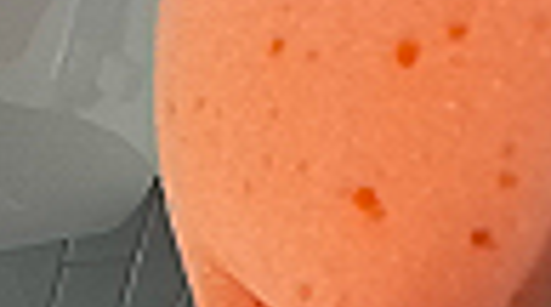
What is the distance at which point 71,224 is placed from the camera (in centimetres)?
31.1

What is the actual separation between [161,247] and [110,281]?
0.065 metres

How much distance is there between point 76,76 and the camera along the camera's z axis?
248mm

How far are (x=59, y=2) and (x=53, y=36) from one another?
1.6 cm

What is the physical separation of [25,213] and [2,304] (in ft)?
0.887

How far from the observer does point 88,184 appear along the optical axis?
0.289 metres

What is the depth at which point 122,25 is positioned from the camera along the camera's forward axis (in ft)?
0.814

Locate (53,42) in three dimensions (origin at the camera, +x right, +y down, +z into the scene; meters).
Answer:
(-0.104, -0.052, 0.236)

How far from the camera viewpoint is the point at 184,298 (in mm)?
634

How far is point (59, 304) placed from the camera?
20.80 inches

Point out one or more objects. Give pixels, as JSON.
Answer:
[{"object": "sponge", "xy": [423, 116]}]

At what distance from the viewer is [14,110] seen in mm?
242

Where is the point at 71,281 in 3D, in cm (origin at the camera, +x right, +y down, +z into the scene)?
(-21.3, 13.4, 52.5)

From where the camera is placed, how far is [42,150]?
26.1cm
